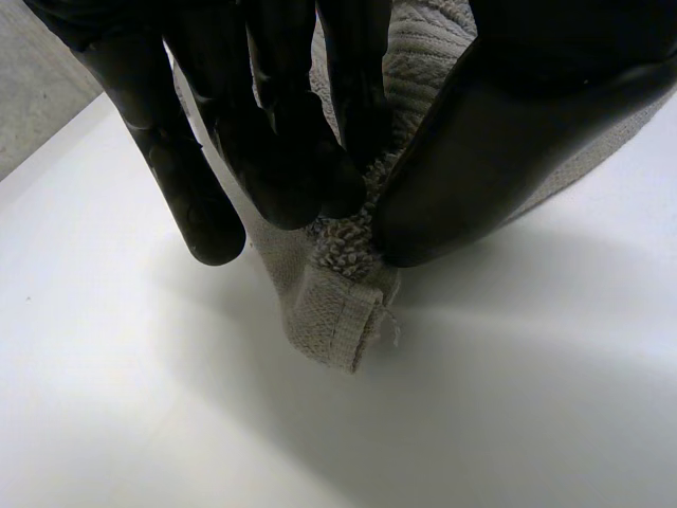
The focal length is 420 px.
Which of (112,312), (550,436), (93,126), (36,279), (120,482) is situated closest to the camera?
(550,436)

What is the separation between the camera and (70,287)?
0.216 meters

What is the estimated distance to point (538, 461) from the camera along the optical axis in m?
0.096

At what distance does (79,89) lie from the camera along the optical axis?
1.825 feet

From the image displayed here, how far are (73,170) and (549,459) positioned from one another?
403 mm

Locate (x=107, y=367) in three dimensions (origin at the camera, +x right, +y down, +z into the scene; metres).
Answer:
(-0.090, 0.043, 0.160)

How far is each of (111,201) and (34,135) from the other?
1.243ft

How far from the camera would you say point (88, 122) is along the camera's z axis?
0.476m

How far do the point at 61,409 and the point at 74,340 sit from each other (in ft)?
0.115

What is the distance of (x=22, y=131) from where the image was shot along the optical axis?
0.518 metres

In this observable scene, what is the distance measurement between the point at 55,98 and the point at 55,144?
3.83 inches

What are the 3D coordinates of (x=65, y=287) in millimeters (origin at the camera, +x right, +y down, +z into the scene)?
(-146, 16, 219)

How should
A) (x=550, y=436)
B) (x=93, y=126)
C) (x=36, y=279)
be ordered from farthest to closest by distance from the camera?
(x=93, y=126) > (x=36, y=279) > (x=550, y=436)

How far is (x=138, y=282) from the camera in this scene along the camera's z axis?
0.188 meters

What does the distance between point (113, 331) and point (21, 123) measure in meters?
0.500

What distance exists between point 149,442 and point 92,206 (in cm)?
20.2

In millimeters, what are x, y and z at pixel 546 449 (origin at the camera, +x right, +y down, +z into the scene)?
(49, 45, 97)

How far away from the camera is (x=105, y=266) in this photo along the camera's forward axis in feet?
0.693

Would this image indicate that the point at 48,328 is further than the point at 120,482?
Yes

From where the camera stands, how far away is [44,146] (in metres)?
0.513

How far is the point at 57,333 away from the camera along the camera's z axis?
19.2 centimetres

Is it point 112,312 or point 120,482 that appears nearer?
point 120,482

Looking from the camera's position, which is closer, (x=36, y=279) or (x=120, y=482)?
(x=120, y=482)
